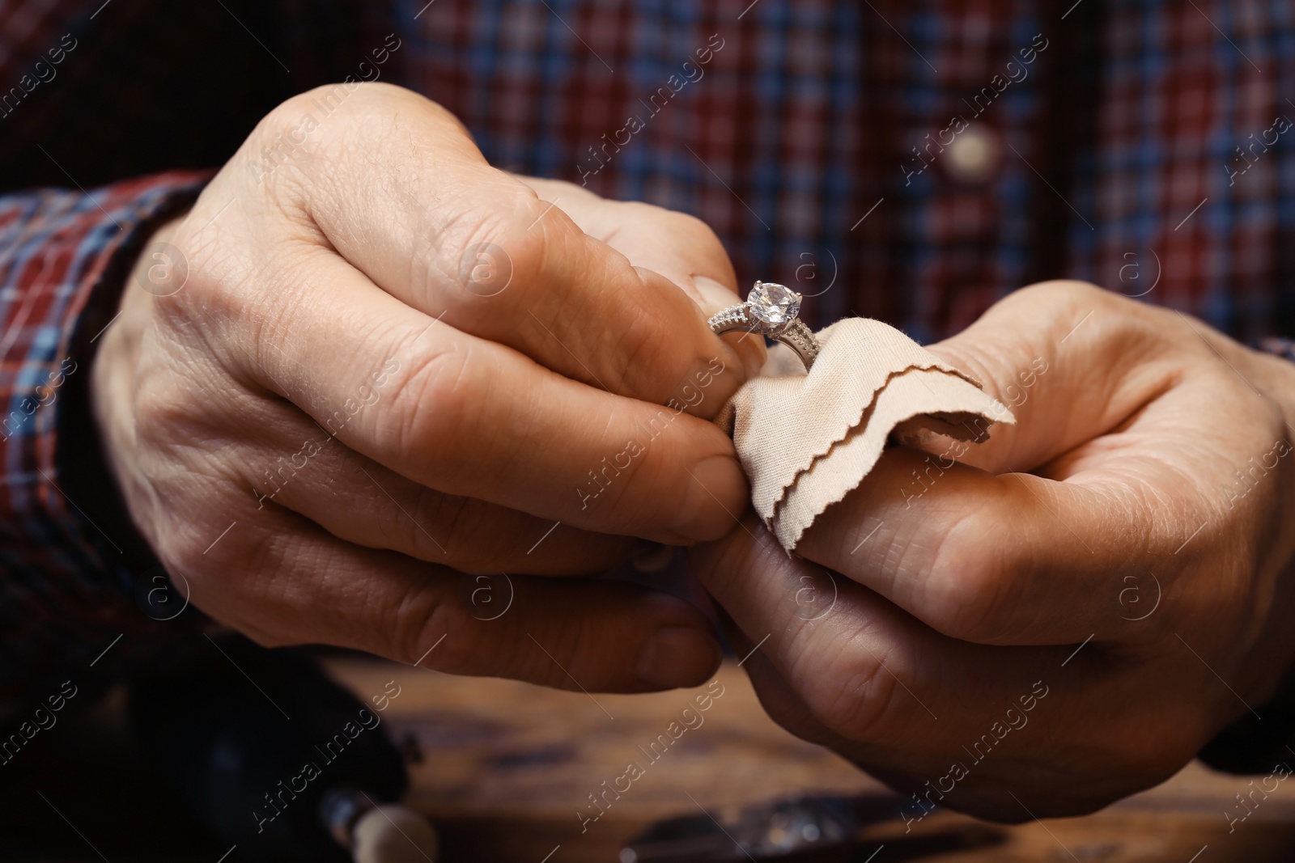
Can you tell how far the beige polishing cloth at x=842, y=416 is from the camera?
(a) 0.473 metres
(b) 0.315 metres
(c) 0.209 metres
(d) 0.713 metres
(c)
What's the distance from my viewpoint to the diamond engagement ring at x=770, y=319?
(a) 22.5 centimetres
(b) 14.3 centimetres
(a)
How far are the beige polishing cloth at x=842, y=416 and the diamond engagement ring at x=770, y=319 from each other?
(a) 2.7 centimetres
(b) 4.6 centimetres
(a)
